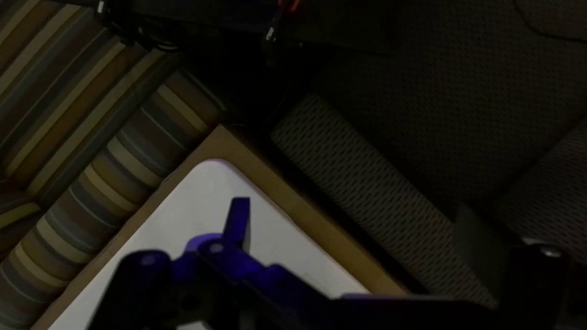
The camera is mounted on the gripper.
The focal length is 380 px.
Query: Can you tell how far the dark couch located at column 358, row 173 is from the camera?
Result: 72.7 cm
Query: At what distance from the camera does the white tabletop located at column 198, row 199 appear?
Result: 65.0 cm
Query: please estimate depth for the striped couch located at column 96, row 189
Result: 71.2 cm
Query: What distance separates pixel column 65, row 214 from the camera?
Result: 71.8 cm
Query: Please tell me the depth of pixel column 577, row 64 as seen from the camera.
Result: 71.4 cm
